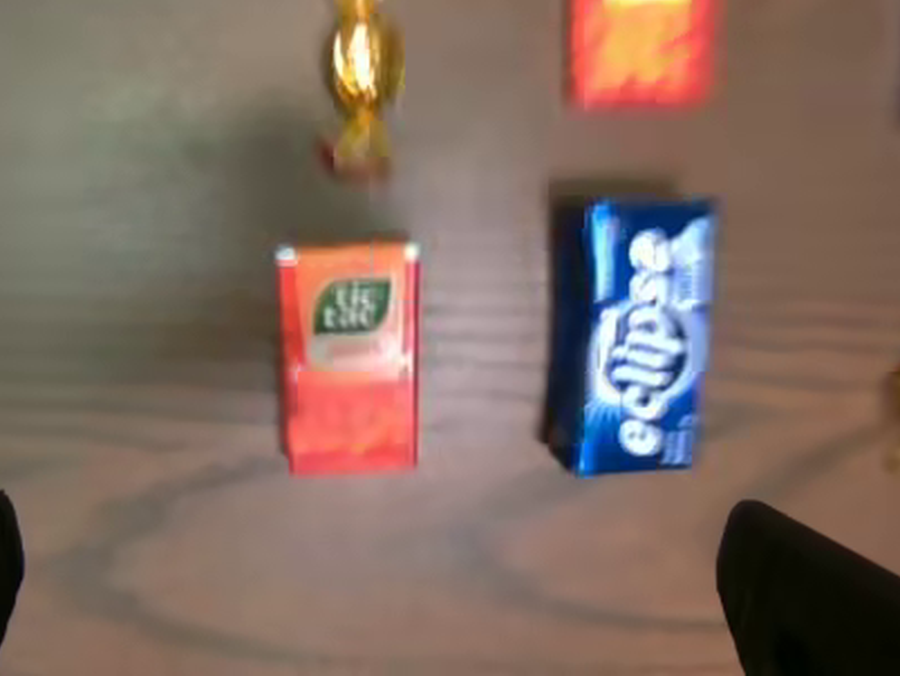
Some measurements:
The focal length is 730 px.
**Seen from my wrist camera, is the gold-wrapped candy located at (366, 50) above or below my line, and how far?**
4.3 centimetres up

